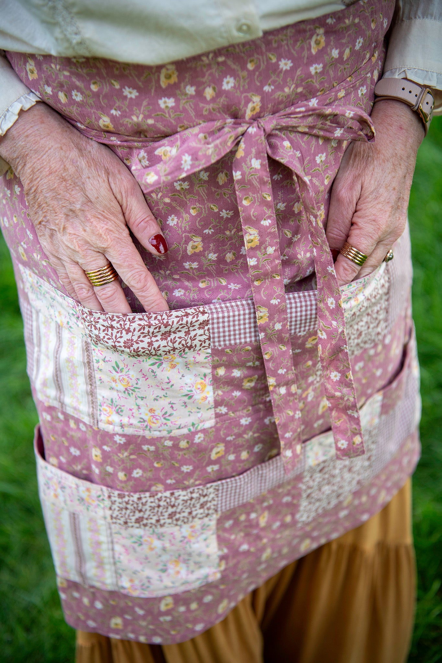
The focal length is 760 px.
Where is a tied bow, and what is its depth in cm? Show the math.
Pixel: (267, 251)
Opposite edges: (228, 120), (345, 457)
Size in the image = √((345 − 228)² + (457 − 120)²) = 357 px
Real size ≈ 27.5 cm
Distance from the camera = focal length × real size ÷ size in the image = 760 × 27.5 ÷ 357 = 58.5 cm
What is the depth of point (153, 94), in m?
0.539
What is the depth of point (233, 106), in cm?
55.2
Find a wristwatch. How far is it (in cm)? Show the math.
Pixel: (407, 96)
Opposite edges: (378, 81), (432, 110)
Size in the image = √((432 − 378)² + (110 − 81)²) = 61 px
Real size ≈ 5.1 cm
Distance from the camera = focal length × real size ÷ size in the image = 760 × 5.1 ÷ 61 = 63.5 cm
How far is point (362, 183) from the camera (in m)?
0.614
